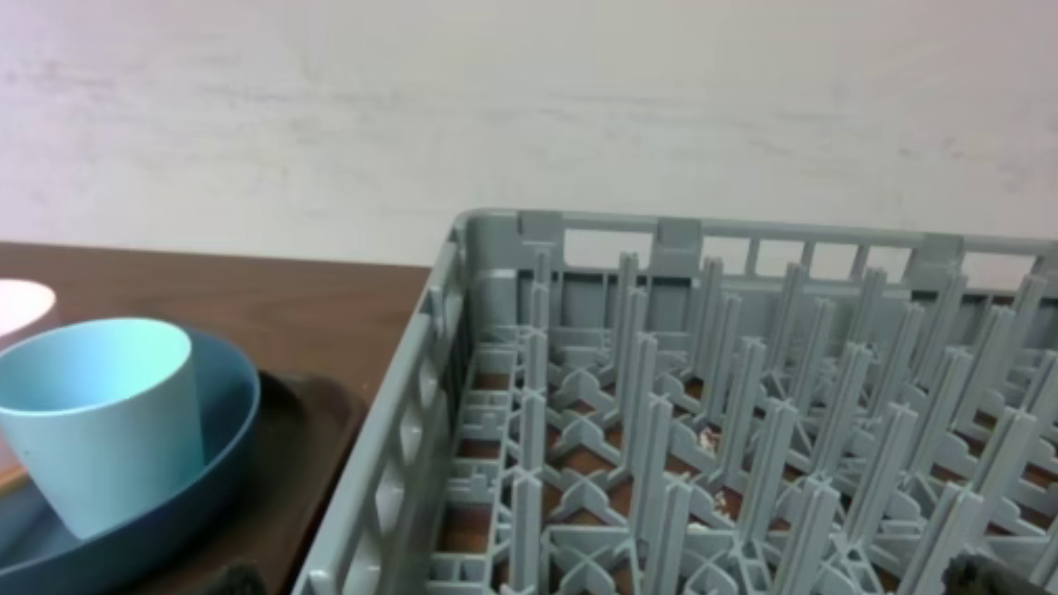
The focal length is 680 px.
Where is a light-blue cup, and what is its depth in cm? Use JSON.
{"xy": [122, 437], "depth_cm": 26.9}
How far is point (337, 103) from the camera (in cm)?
54.2
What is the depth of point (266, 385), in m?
0.43
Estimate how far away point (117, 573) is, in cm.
28.0
